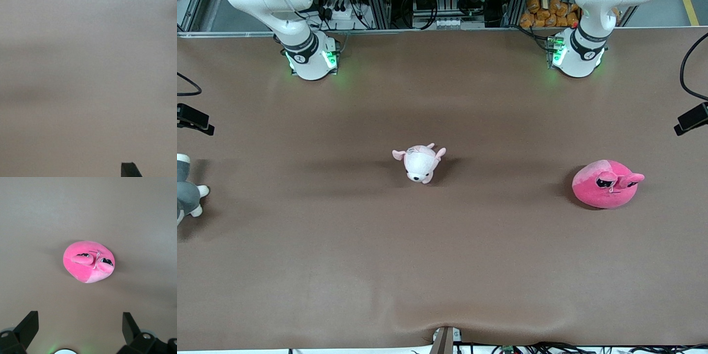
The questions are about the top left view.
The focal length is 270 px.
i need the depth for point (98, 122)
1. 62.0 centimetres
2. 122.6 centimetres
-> 1
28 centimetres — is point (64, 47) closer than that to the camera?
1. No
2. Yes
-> 1
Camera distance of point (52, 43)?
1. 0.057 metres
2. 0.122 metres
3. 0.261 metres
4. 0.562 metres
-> 4
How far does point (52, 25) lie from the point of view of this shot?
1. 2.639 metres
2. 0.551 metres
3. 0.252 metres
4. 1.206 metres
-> 2
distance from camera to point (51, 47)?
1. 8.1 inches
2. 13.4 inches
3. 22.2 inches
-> 3
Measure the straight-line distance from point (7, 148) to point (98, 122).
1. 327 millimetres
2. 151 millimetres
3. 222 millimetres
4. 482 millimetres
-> 3
